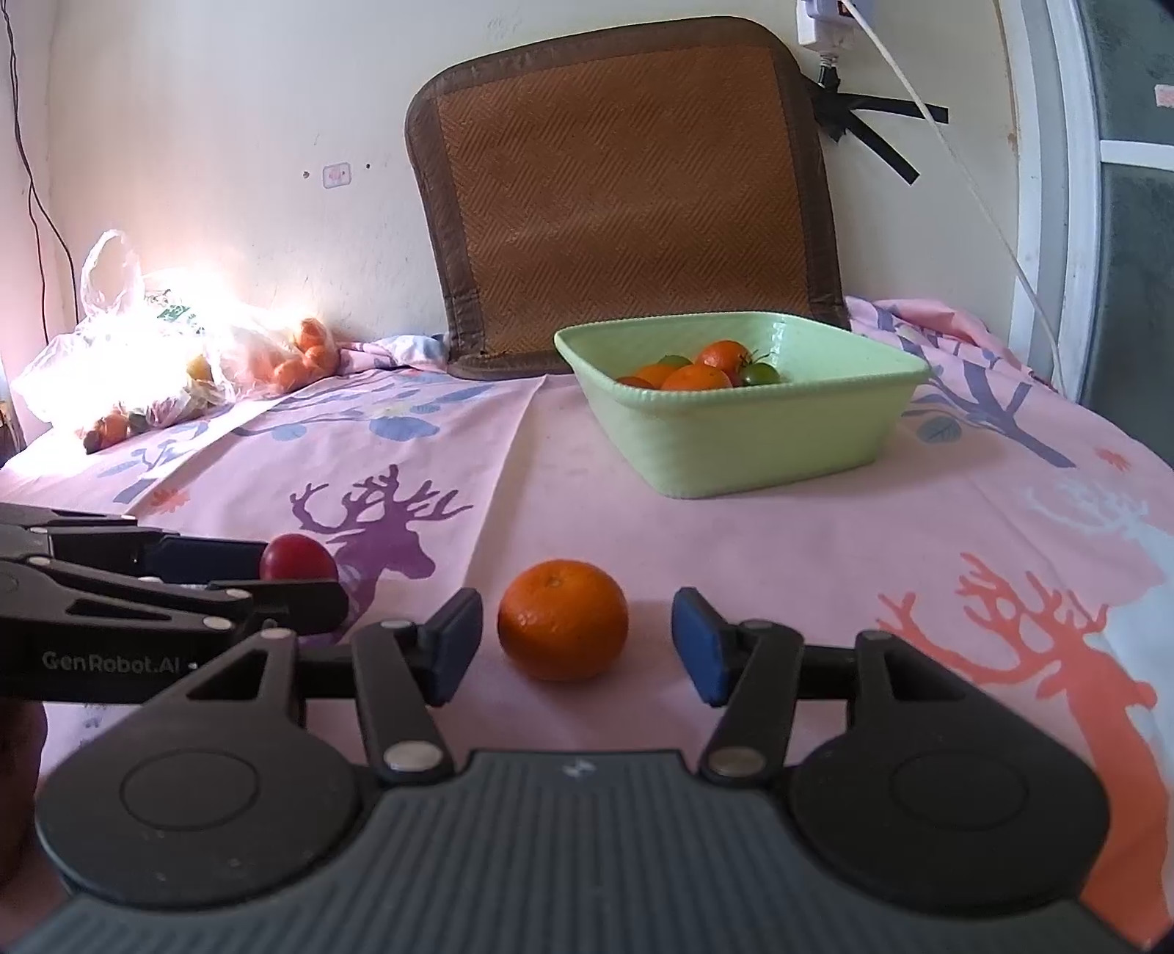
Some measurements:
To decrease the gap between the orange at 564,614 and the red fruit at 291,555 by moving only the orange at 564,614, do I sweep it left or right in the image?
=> Left.
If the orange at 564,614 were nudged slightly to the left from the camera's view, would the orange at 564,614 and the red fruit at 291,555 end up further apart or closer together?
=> Closer together.
